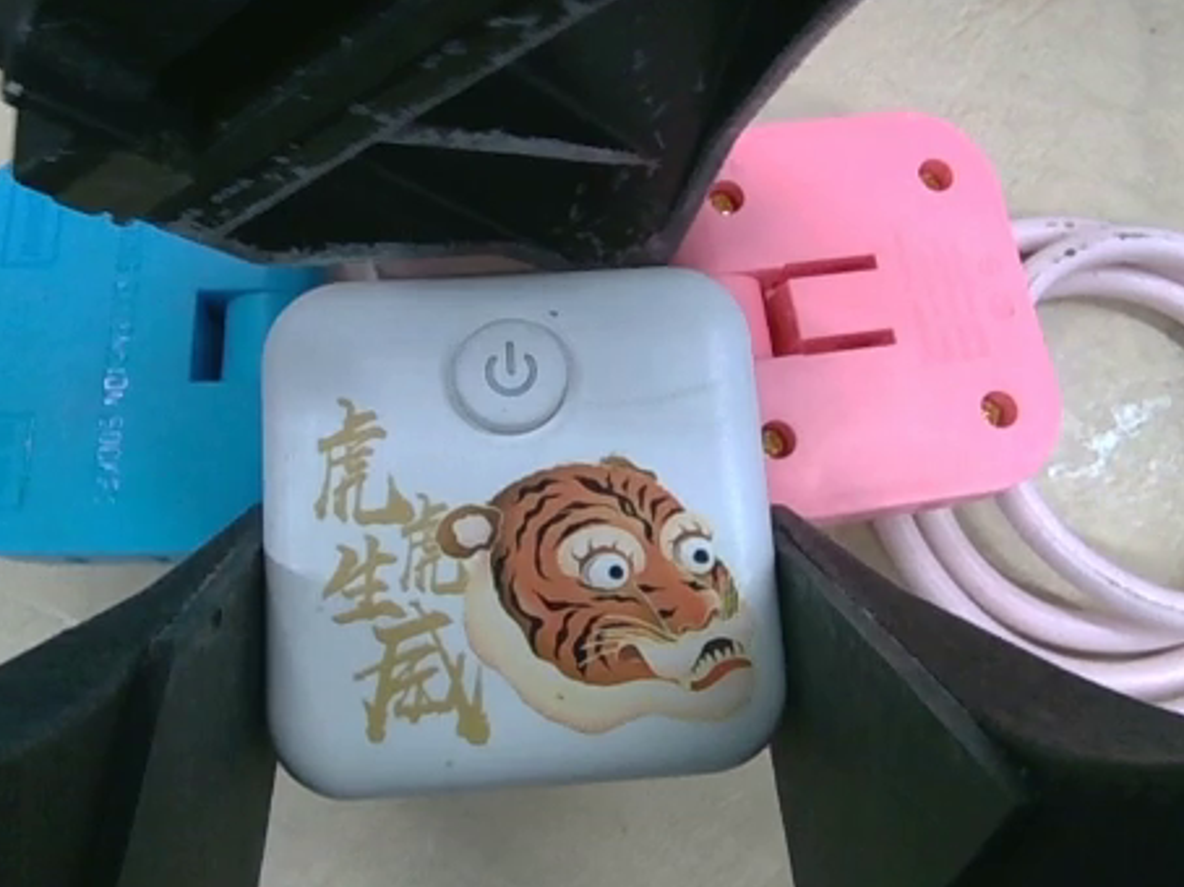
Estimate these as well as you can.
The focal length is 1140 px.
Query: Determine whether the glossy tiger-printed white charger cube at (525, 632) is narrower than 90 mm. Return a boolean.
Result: true
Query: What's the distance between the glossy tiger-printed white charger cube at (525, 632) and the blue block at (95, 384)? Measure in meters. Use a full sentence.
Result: From the glossy tiger-printed white charger cube at (525, 632) to the blue block at (95, 384) it is 0.083 m.
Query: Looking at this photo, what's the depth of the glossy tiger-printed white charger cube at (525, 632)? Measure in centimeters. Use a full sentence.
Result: Along the camera's viewing axis, the glossy tiger-printed white charger cube at (525, 632) is 11.8 cm out.
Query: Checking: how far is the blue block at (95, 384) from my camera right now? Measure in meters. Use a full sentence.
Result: The estimated depth of the blue block at (95, 384) from the camera is 0.166 m.
